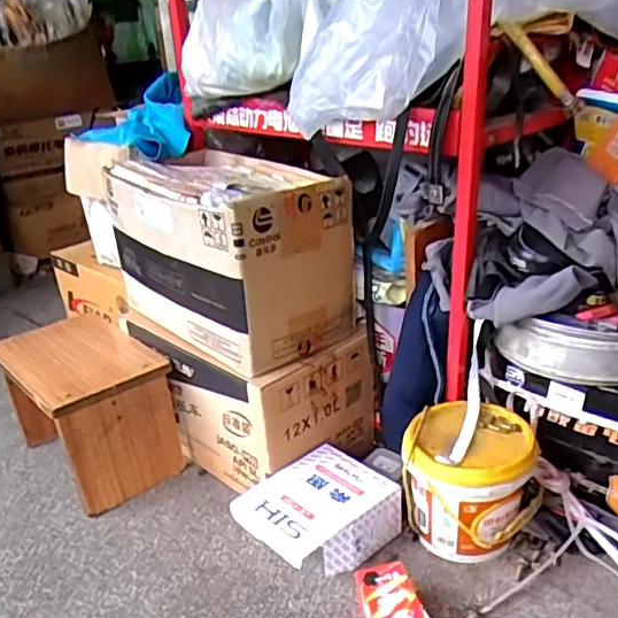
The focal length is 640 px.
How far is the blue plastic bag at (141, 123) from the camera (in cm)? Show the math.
Endpoints: (81, 141), (176, 73)
Actual size ≈ 20.3 cm
Size in pixels = √((176 − 81)² + (141 − 73)²) = 117 px
Depth = focal length × actual size / size in pixels = 640 × 20.3 / 117 = 111.0 cm
